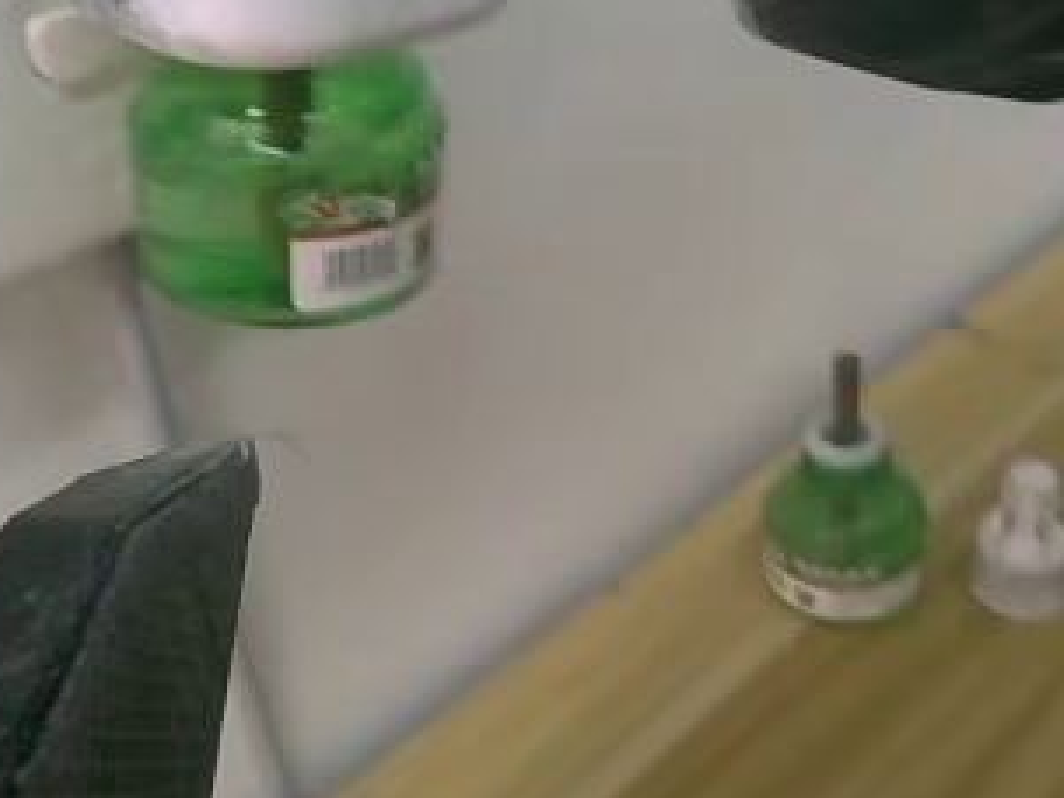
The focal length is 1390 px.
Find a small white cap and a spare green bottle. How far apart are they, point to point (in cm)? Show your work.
Small white cap: pixel (1030, 544), depth ≈ 36.7 cm
Spare green bottle: pixel (845, 530), depth ≈ 36.9 cm
Difference in the image plane ≈ 4.9 cm
Depth difference = 36.9 - 36.7 = 0.2 cm
Straight-line distance = √(difference in the image plane² + depth difference²) = √(4.9² + 0.2²) = 4.9 cm
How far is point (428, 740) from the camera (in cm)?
35.2
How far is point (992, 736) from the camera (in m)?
0.334
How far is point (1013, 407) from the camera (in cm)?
43.7
